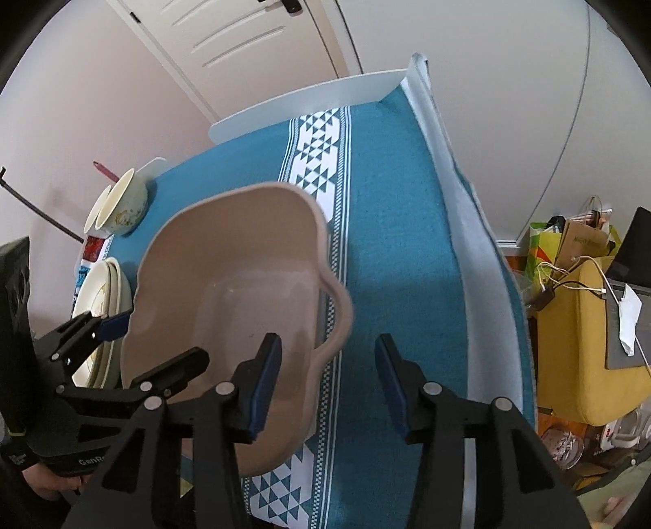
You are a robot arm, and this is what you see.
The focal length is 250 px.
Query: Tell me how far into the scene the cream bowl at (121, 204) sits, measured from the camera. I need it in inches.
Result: 10.6 inches
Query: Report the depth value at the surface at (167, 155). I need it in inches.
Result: 37.8 inches
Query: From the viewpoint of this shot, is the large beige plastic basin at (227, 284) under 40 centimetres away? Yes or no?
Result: Yes
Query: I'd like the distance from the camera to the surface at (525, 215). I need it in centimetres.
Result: 58.1 centimetres
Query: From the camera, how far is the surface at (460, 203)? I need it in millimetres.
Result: 110 millimetres
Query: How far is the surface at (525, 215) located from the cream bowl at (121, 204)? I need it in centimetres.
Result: 99.1 centimetres
